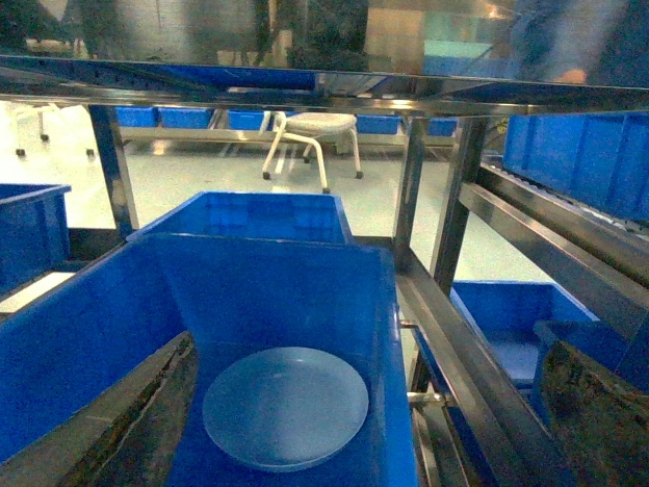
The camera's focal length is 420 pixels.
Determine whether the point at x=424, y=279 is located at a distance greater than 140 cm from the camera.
No
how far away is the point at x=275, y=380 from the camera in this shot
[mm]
That's 520 mm.
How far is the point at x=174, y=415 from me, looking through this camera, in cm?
About 8.6 cm from the camera.
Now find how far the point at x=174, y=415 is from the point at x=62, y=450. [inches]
The distance is about 1.0 in.
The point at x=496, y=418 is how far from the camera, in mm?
Approximately 500 mm.
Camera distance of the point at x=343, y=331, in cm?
57.6 cm.
